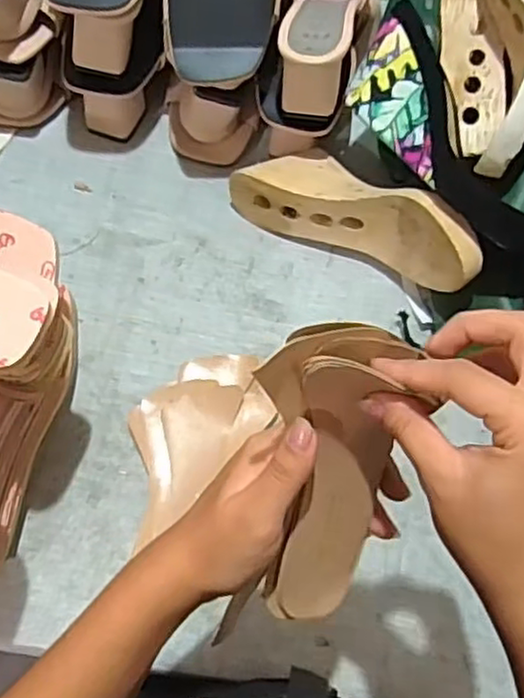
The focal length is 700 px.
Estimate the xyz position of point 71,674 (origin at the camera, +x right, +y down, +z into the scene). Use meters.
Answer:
(-0.085, 0.146, 0.316)

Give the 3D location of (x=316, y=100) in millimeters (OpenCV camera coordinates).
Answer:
(46, -209, 589)

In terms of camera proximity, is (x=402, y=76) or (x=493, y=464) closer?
(x=493, y=464)

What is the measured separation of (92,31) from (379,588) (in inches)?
19.57

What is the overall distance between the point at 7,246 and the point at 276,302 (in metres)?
0.24

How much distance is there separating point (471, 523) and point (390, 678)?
292 mm

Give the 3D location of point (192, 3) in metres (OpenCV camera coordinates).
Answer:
(-0.056, -0.276, 0.559)

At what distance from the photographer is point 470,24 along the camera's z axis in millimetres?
638

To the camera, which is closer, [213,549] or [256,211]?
[213,549]

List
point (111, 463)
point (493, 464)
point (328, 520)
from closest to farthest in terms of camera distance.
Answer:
1. point (493, 464)
2. point (328, 520)
3. point (111, 463)

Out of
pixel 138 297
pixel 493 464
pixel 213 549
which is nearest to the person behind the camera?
pixel 493 464

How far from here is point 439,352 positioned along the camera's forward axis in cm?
30.7

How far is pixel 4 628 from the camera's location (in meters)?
0.52

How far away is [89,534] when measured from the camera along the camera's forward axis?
1.780ft

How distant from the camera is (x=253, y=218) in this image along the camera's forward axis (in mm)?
646

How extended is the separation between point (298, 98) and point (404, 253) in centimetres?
16.0

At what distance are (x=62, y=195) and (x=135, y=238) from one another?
84 millimetres

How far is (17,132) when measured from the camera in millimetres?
674

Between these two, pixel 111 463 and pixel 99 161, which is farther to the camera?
pixel 99 161

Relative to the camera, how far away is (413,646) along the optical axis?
20.33 inches

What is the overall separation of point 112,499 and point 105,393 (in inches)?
3.43

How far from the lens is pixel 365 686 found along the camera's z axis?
0.50 m

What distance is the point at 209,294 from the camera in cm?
62.7
